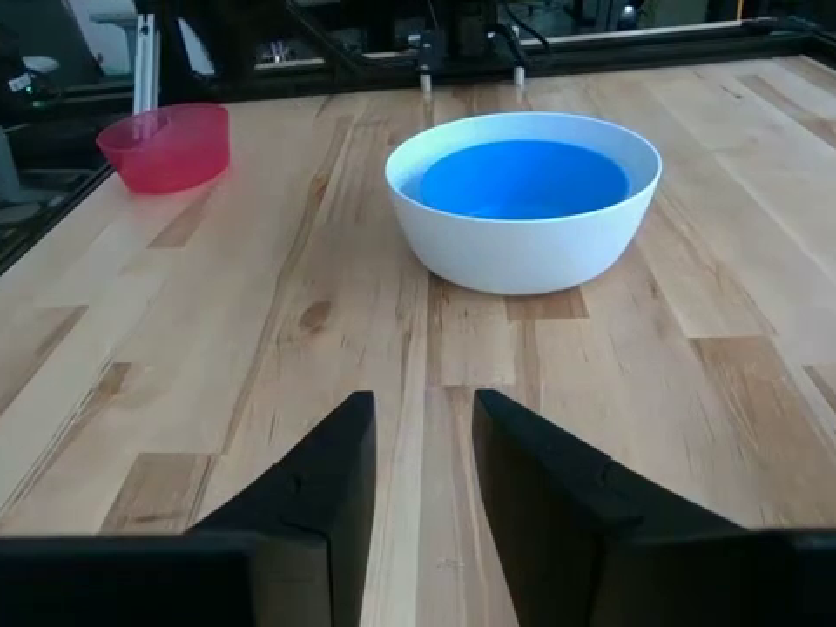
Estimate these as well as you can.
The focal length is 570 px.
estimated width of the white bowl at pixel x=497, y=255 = 5.4 inches
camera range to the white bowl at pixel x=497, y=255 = 11.8 inches
